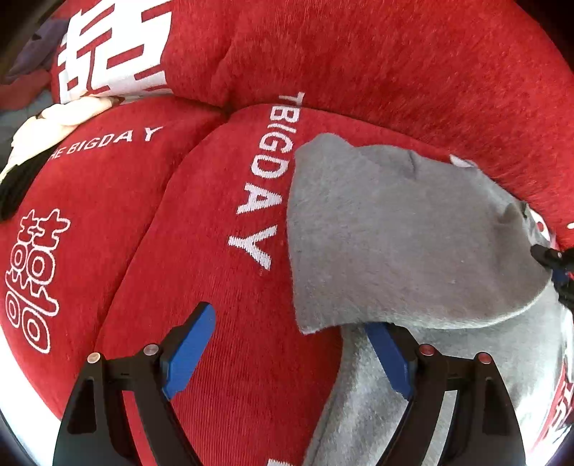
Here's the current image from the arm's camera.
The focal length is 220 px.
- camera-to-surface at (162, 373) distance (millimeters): 61
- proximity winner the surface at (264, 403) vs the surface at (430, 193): surface at (264, 403)
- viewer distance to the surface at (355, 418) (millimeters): 97
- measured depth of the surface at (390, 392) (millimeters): 102
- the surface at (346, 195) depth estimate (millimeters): 154
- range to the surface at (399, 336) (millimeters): 79
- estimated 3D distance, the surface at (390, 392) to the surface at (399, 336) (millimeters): 59
